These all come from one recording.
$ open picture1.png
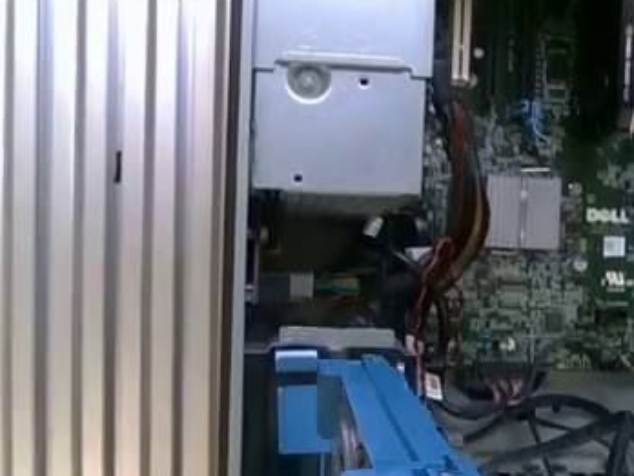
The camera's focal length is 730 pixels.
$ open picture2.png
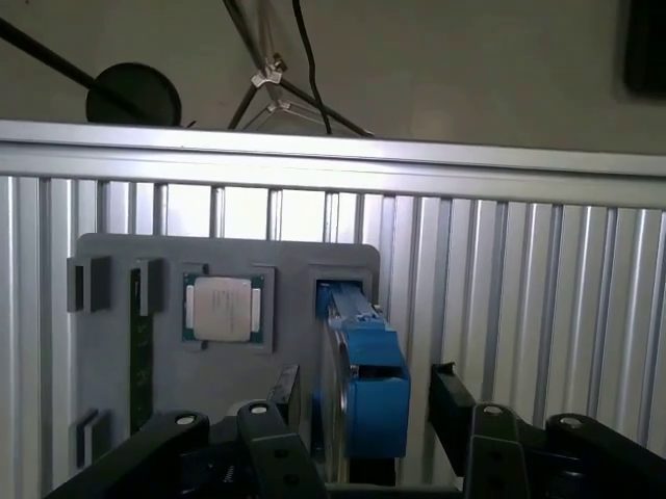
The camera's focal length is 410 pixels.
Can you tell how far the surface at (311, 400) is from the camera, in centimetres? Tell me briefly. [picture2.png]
Approximately 28.2 cm.
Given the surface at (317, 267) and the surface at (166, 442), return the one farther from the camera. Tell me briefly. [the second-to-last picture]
The surface at (166, 442), I'd say.
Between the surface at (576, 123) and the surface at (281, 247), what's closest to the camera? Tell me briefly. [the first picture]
The nearer one is the surface at (281, 247).
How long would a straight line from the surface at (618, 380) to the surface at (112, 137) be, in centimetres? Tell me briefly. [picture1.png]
About 34.4 cm.
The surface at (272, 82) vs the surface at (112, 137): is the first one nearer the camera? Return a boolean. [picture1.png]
True
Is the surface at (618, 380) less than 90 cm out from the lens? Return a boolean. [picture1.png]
True
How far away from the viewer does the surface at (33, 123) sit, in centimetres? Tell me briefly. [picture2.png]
Maybe 27.8 cm.
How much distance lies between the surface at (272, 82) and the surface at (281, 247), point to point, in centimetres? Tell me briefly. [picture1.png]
The distance is about 8.6 cm.
